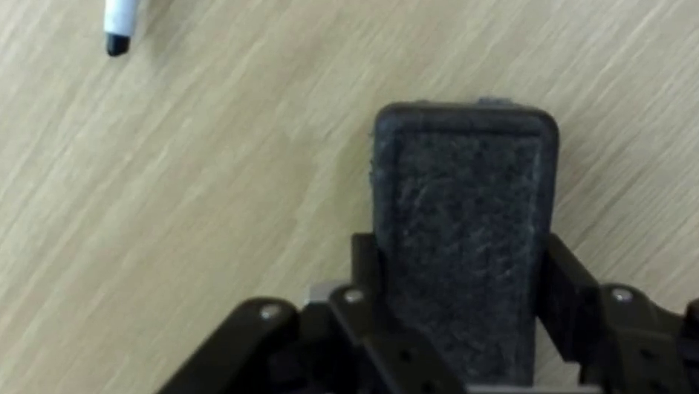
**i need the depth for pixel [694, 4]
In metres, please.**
roughly 0.164 metres

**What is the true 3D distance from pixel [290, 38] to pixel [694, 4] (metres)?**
roughly 0.123 metres

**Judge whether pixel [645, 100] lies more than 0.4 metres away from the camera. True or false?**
false

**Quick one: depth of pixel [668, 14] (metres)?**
roughly 0.165 metres

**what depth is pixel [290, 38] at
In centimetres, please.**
roughly 17.6 centimetres

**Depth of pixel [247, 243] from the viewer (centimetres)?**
roughly 19.1 centimetres

